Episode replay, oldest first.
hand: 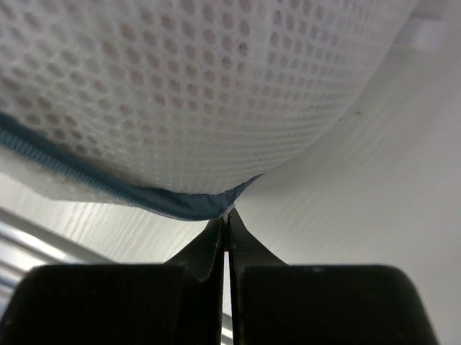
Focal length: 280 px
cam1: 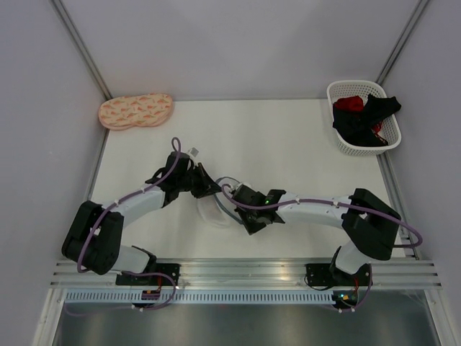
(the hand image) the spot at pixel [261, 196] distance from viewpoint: 15.7 cm.
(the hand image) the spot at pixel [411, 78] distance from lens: 11.9 cm.
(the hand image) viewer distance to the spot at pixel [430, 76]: 11.8 cm.
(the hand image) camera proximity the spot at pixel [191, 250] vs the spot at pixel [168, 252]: The spot at pixel [191, 250].
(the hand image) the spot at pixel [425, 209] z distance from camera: 15.0 cm.
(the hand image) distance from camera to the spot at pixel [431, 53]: 11.4 cm.
